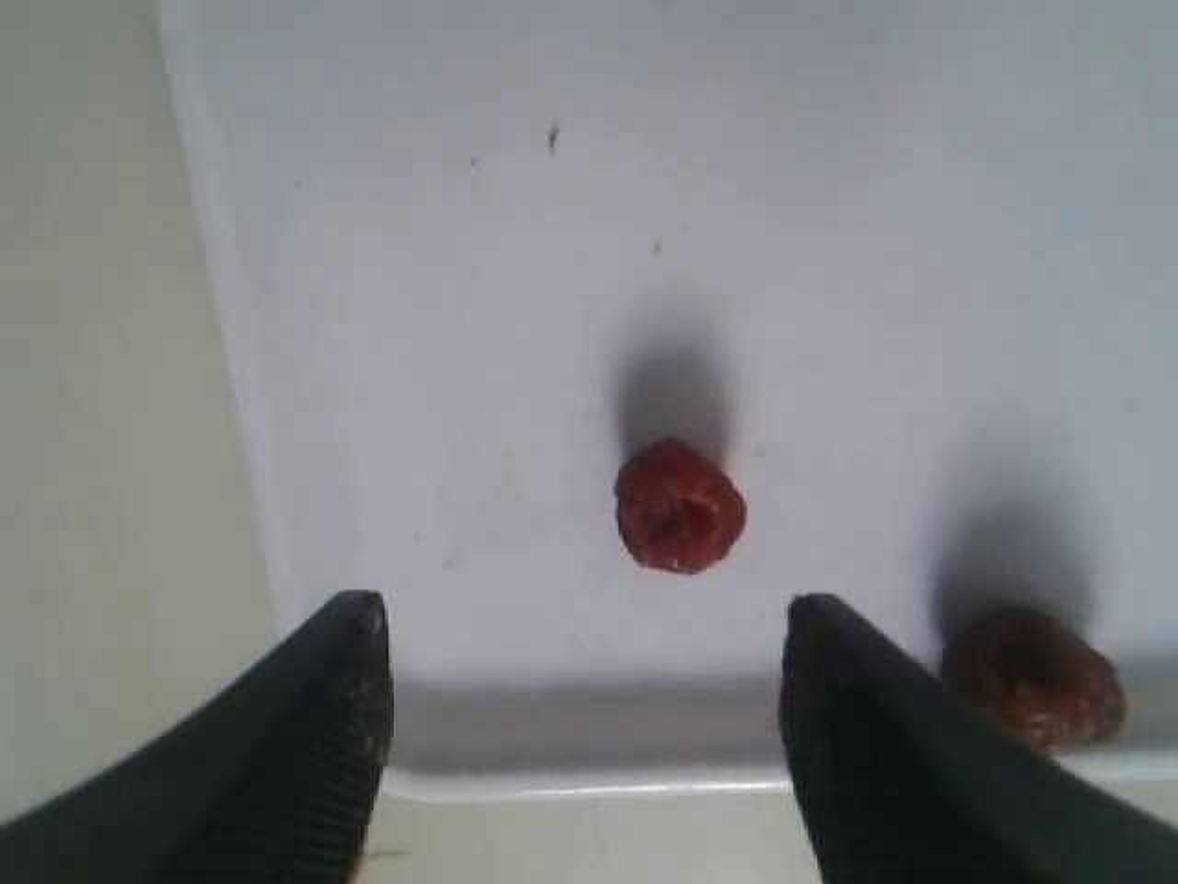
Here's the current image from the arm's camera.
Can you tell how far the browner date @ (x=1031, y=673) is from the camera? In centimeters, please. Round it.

16 cm.

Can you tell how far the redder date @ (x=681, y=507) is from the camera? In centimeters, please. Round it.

17 cm.

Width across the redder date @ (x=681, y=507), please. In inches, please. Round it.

1 in.

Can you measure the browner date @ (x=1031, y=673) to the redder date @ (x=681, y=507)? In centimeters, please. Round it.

7 cm.

